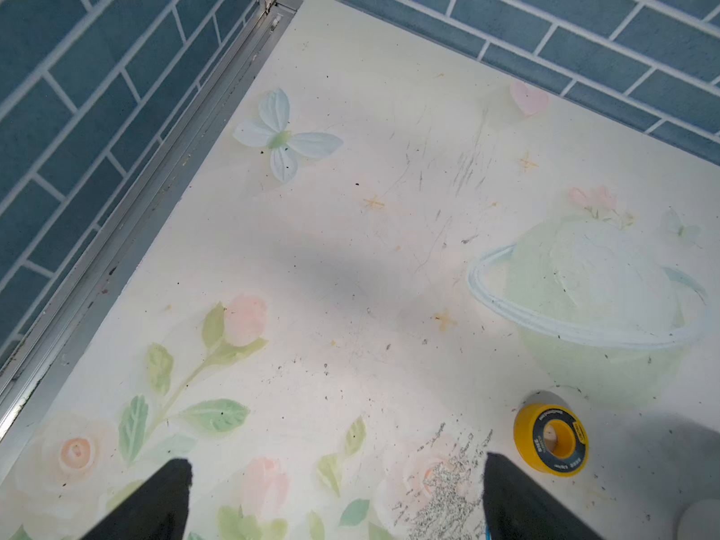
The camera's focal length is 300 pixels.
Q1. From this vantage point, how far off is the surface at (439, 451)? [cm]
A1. about 26.5 cm

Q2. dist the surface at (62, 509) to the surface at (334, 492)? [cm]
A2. about 20.9 cm

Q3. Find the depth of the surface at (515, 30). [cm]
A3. about 41.6 cm

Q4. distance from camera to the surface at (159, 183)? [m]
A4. about 0.328 m

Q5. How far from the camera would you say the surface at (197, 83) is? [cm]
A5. about 40.0 cm

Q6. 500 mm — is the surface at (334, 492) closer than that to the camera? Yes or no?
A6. yes

